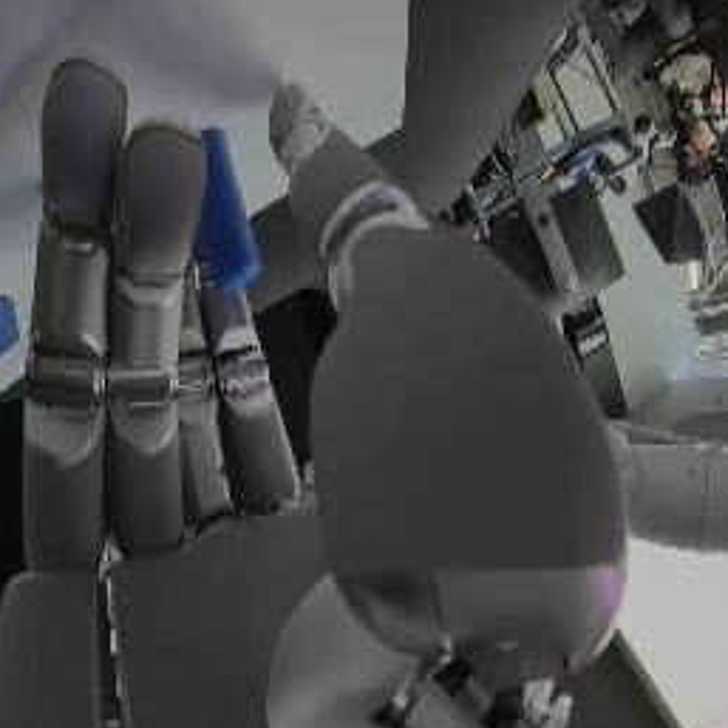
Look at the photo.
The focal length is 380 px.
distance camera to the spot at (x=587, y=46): 86.9 cm.
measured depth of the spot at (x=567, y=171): 118.5 cm.
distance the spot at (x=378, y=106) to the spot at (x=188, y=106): 10.1 cm.
